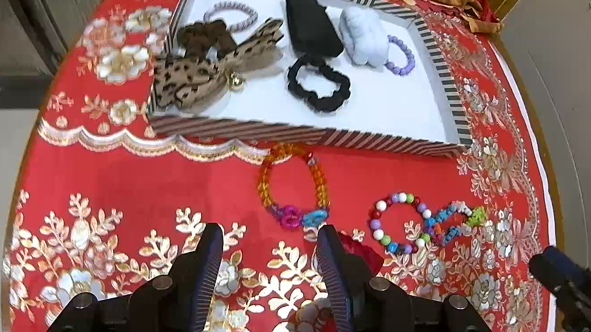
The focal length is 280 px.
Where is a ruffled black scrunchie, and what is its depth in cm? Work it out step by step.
Position in the image: (322, 104)
Edge pixels: (291, 66), (343, 101)
Size in the image = sqrt((343 - 291)^2 + (101 - 66)^2) = 63 px
Physical size ≈ 6.3 cm
Depth = focal length * physical size / size in the image = 280 * 6.3 / 63 = 28.0 cm
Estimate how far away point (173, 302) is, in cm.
7.3
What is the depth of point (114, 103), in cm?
23.8
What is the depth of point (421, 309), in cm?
6.8
